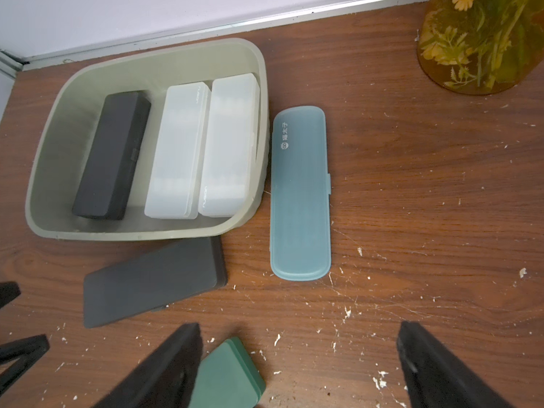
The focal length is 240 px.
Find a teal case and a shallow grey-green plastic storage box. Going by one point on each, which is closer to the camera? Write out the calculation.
Teal case: pixel (301, 179), depth ≈ 31.6 cm
Shallow grey-green plastic storage box: pixel (151, 71), depth ≈ 38.1 cm
Comparison: 31.6 < 38.1
Answer: teal case
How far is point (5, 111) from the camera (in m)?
0.530
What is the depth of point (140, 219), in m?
0.374
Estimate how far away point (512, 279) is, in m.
0.258
